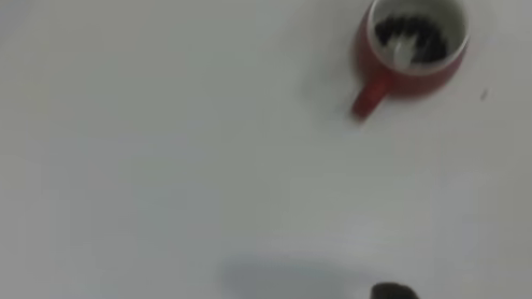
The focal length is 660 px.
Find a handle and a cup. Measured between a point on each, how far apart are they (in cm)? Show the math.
Handle: pixel (374, 91), depth ≈ 54.1 cm
Cup: pixel (398, 74), depth ≈ 53.0 cm
Offset across the image ≈ 2.1 cm
Depth offset = 54.1 - 53.0 = 1.1 cm
Total distance = √(offset across the image² + depth offset²) = √(2.1² + 1.1²) = 2.4 cm
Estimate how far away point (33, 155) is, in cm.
63.0
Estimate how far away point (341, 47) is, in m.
0.626
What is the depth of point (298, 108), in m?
0.620
